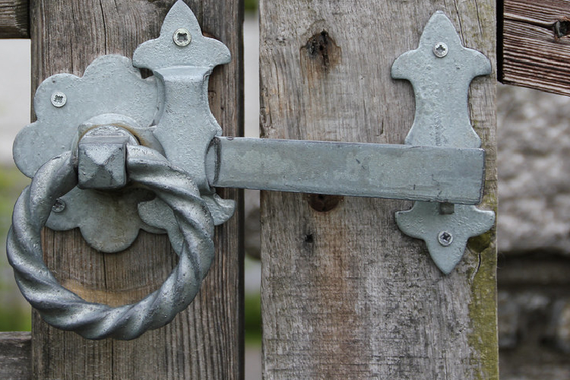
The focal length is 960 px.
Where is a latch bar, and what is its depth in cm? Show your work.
Pixel: (349, 168)
Edge pixels: (210, 160), (482, 177)
Span in the image = √((482 − 210)² + (177 − 160)²) = 273 px
Real span ≈ 13.5 cm
Depth = focal length × real span / span in the image = 960 × 13.5 / 273 = 47.5 cm
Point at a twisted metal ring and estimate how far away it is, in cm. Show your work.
Pixel: (99, 313)
Edge pixels: (11, 265), (212, 233)
Span in the image = √((212 − 11)² + (265 − 233)²) = 204 px
Real span ≈ 9.6 cm
Depth = focal length × real span / span in the image = 960 × 9.6 / 204 = 45.2 cm
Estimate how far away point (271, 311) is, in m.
0.51
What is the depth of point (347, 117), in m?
0.50
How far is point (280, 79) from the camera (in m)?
0.51
